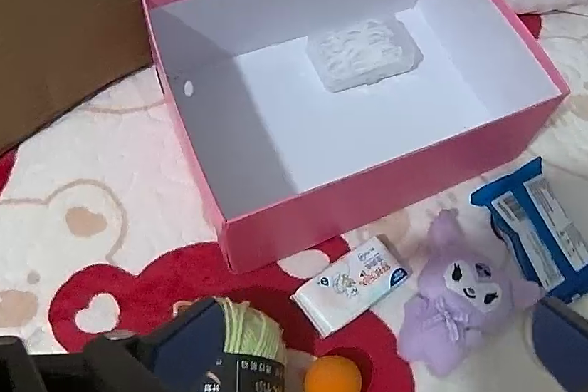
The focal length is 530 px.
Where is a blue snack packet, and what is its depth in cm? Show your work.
Position in the image: (554, 256)
Opposite edges: (503, 176), (578, 298)
Span in the image = sqrt((578 - 503)^2 + (298 - 176)^2) = 143 px
True span: about 12.5 cm
Depth = focal length * true span / span in the image = 530 * 12.5 / 143 = 46.3 cm
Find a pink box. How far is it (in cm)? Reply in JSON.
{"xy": [294, 163], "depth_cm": 45.4}
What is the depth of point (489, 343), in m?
0.41
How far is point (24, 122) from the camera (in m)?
0.40
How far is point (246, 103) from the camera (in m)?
0.47
